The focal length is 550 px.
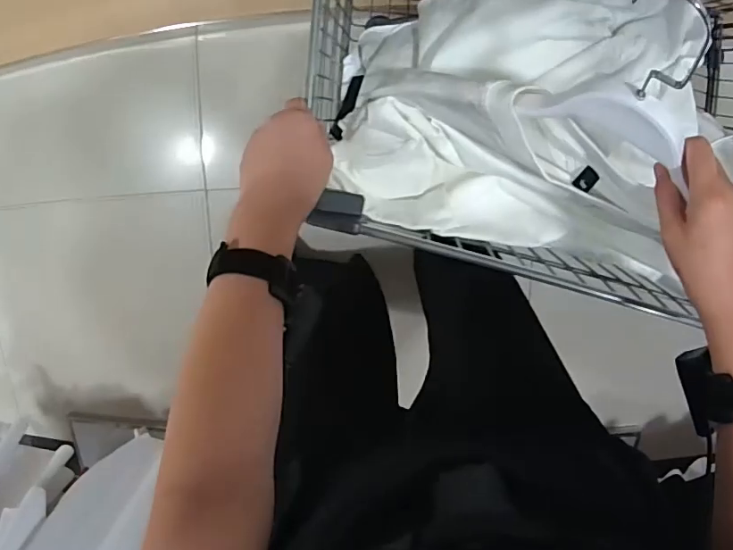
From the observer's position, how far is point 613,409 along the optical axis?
144.1cm

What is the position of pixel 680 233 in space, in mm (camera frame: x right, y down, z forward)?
(224, -30, 344)

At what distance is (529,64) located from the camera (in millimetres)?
537

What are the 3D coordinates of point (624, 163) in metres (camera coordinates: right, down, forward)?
(0.307, -0.132, 0.590)

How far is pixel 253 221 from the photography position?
1.341 feet

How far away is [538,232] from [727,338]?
0.266m

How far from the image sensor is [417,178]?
551 mm

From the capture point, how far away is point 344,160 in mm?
562

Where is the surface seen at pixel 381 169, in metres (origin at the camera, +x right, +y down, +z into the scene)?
(0.016, -0.106, 0.546)

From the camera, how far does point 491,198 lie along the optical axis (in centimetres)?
55.9

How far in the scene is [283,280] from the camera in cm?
39.7

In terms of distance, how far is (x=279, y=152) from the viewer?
44.7cm

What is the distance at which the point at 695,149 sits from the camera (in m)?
0.338
